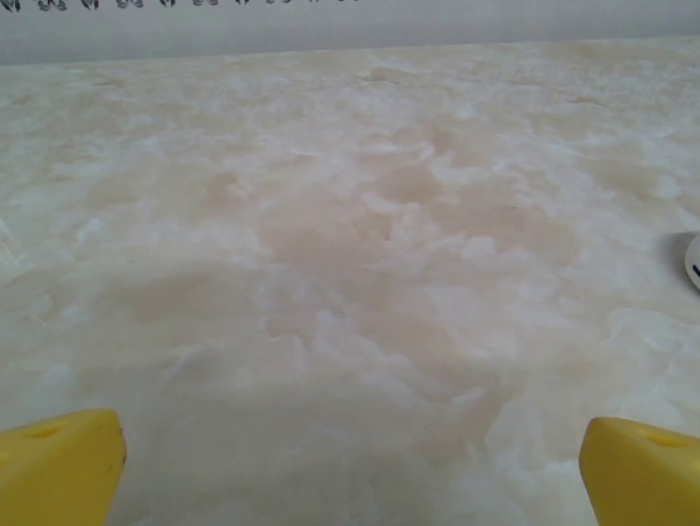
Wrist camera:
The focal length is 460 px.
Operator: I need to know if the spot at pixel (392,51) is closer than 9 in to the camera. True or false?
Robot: False
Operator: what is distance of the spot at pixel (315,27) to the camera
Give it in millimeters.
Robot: 402 mm
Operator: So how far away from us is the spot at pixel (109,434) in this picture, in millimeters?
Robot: 86 mm
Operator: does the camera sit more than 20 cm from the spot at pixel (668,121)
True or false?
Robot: True
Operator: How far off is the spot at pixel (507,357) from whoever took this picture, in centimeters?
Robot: 19.1 cm
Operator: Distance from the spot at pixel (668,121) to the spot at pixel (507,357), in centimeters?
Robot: 25.4 cm
